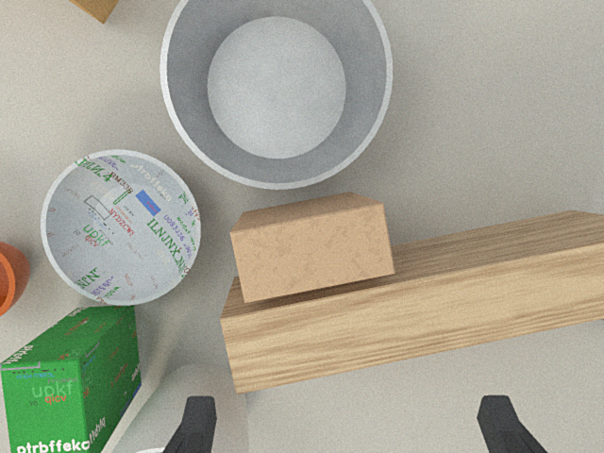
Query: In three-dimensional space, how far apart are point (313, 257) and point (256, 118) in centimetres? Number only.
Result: 12.4
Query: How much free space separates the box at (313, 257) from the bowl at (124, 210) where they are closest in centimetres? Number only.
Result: 2.4
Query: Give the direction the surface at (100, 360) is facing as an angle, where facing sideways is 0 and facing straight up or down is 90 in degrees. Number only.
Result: 0
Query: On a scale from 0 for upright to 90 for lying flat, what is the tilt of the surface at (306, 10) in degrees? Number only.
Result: 18
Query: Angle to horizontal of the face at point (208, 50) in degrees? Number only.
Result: 72
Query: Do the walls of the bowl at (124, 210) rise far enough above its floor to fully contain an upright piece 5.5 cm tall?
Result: no
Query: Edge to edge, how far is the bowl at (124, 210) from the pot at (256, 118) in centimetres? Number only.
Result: 2.3
